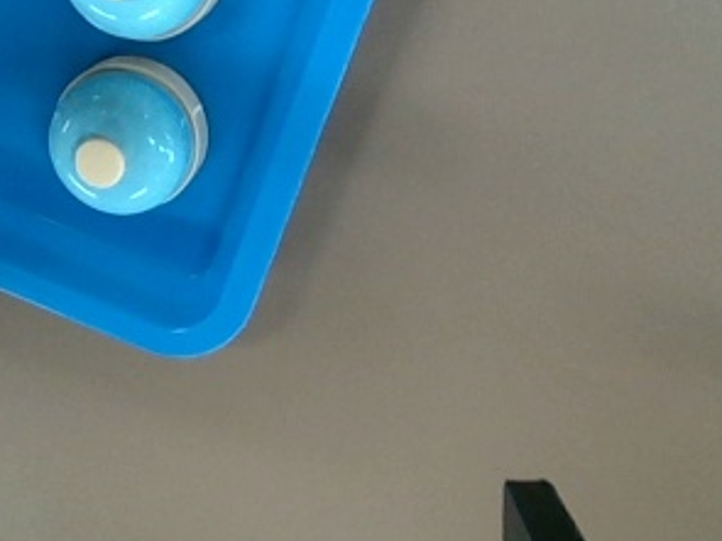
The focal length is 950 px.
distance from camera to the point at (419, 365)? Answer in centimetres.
42.9 cm.
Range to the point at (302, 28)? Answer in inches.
14.1 in.
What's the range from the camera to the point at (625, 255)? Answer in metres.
0.395 m.
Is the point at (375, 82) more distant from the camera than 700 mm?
No.
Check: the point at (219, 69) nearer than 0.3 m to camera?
No.
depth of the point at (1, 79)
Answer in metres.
0.392 m.
